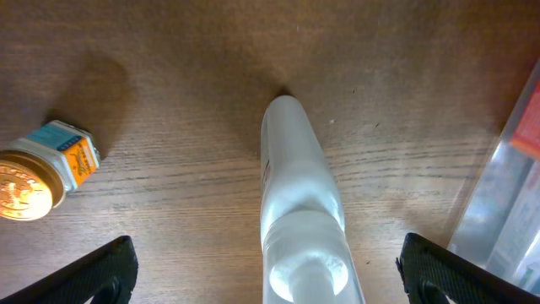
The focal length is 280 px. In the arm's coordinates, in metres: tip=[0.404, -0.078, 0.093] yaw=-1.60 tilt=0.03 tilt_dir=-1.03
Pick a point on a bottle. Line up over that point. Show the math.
Bottle: at (310, 273)
Spot straight below the gripper: (267, 249)
Gap right in the image ≈ 0.013 m
Gap up in the image ≈ 0.006 m (as if seen from straight overhead; perspective puts the point's pixel below the landing spot)
Image right, in the arm's axes = (cos(yaw), sin(yaw)) = (cos(-1.60), sin(-1.60)) = (-0.029, -1.000)
Image up, in the arm's axes = (-sin(yaw), cos(yaw)) = (1.000, -0.029)
Move = gap right * image right + gap up * image up = 0.013 * (-0.029, -1.000) + 0.006 * (1.000, -0.029) = (0.006, -0.013) m
Target = tip + move = (0.404, -0.078) + (0.006, -0.013) = (0.410, -0.091) m
Distance to move = sqrt(0.006^2 + (-0.013)^2) = 0.014 m
Already lined up (within 0.02 m)? 0.014 < 0.02, so yes
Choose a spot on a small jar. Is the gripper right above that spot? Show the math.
Small jar: at (49, 160)
Spot straight below the gripper: (267, 249)
Gap right in the image ≈ -0.118 m
Gap up in the image ≈ 0.003 m
Image right, in the arm's axes = (cos(yaw), sin(yaw)) = (cos(-1.60), sin(-1.60)) = (-0.029, -1.000)
Image up, in the arm's axes = (-sin(yaw), cos(yaw)) = (1.000, -0.029)
Move = gap right * image right + gap up * image up = -0.118 * (-0.029, -1.000) + 0.003 * (1.000, -0.029) = (0.006, 0.118) m
Target = tip + move = (0.404, -0.078) + (0.006, 0.118) = (0.410, 0.040) m
Distance to move = sqrt(0.006^2 + 0.118^2) = 0.118 m
Lined up (within 0.02 m)? 0.118 >= 0.02, so no
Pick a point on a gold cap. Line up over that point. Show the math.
Gold cap: at (32, 192)
Spot straight below the gripper: (267, 249)
Gap right in the image ≈ -0.124 m
Gap up in the image ≈ -0.011 m (as if seen from straight overhead; perspective puts the point's pixel above the landing spot)
Image right, in the arm's axes = (cos(yaw), sin(yaw)) = (cos(-1.60), sin(-1.60)) = (-0.029, -1.000)
Image up, in the arm's axes = (-sin(yaw), cos(yaw)) = (1.000, -0.029)
Move = gap right * image right + gap up * image up = -0.124 * (-0.029, -1.000) + (-0.011) * (1.000, -0.029) = (-0.007, 0.124) m
Target = tip + move = (0.404, -0.078) + (-0.007, 0.124) = (0.397, 0.046) m
Distance to move = sqrt((-0.007)^2 + 0.124^2) = 0.124 m
Already lined up (within 0.02 m)? 0.124 >= 0.02, so no
